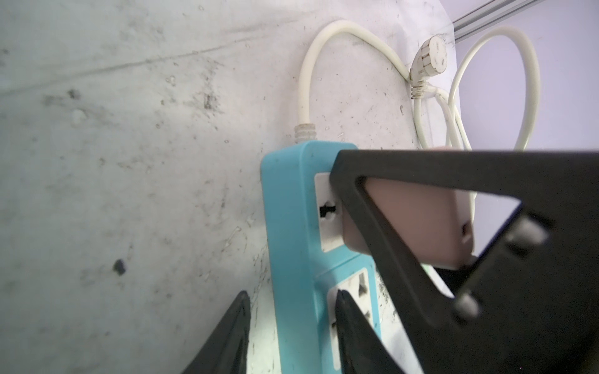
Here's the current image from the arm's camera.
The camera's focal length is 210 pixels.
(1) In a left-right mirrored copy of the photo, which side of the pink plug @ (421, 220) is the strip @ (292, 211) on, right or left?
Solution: right
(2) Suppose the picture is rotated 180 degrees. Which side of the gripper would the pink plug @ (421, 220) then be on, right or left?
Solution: left
